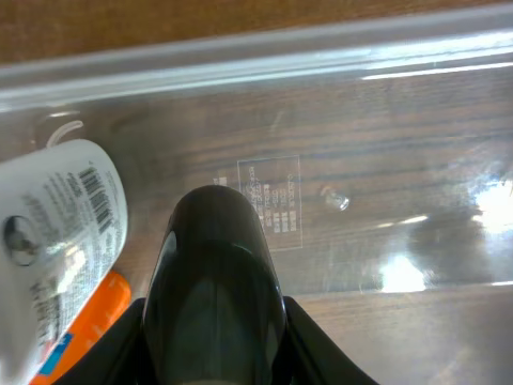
[INFO] gripper move toward the container at 374,124: right by 0.073 m, up by 0.030 m, forward by 0.089 m
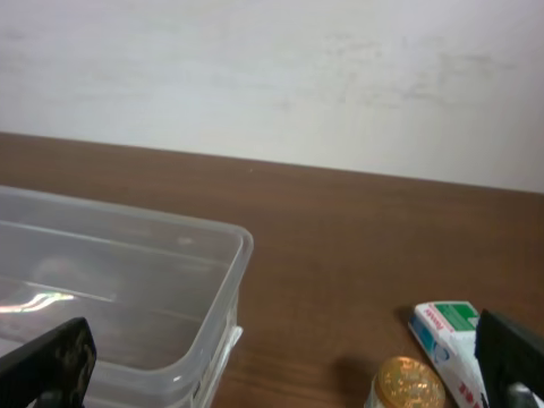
[INFO] gripper move toward the gold-capped jar at 407,387: right by 0.082 m, down by 0.121 m, forward by 0.083 m
